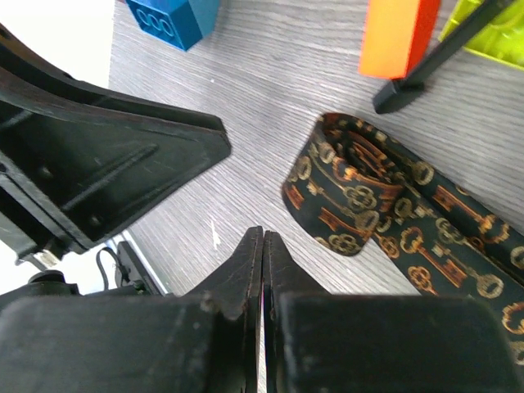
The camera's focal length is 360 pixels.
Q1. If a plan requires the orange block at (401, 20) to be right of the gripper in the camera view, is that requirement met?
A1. yes

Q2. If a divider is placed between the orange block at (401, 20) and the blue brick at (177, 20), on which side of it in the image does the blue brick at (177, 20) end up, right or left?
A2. left

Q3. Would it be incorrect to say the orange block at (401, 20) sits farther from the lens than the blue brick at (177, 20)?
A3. yes

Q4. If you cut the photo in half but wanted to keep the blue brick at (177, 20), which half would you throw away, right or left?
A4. right

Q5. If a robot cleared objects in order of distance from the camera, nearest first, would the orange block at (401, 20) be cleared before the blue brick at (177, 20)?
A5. yes

